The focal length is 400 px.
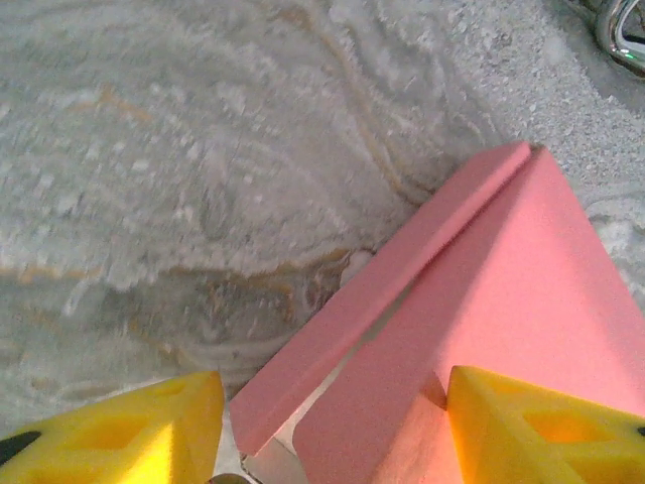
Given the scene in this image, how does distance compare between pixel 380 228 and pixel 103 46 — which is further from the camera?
pixel 380 228

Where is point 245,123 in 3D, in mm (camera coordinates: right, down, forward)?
(-26, -38, 125)

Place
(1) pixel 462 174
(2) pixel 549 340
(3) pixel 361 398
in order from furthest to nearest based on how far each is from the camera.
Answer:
1. (1) pixel 462 174
2. (2) pixel 549 340
3. (3) pixel 361 398

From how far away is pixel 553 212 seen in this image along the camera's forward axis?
5.09 inches

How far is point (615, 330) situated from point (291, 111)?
14.3cm

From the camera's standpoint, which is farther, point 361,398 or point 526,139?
point 526,139

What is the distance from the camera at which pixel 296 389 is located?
0.11 metres

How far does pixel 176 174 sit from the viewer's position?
0.12 m

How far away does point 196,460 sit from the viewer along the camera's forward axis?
77mm

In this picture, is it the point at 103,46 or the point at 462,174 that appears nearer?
the point at 103,46

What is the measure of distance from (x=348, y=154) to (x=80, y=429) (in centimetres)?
10.7

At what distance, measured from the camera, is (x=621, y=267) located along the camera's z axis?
193 mm

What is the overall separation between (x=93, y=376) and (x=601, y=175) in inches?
8.65

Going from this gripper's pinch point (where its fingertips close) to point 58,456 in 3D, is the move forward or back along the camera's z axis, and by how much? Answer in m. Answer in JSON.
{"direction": "back", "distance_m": 0.035}

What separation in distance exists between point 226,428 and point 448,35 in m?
0.16

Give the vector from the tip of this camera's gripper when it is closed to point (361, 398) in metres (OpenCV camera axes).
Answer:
(0.007, 0.005, 0.007)

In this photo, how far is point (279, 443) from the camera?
0.14 meters

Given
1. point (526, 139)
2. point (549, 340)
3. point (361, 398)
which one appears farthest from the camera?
point (526, 139)

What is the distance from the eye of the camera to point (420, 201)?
5.90 inches

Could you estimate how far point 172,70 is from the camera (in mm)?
117

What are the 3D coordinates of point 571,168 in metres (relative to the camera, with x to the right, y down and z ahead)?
(0.109, -0.033, 0.175)

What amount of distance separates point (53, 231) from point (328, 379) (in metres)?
0.09

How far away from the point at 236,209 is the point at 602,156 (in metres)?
0.17

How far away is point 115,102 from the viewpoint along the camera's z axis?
0.11 meters

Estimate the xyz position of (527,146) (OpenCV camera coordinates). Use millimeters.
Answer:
(67, -32, 131)

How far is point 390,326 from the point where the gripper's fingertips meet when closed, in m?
0.03

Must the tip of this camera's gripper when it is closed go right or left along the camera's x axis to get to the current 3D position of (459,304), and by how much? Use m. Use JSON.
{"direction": "right", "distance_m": 0.034}
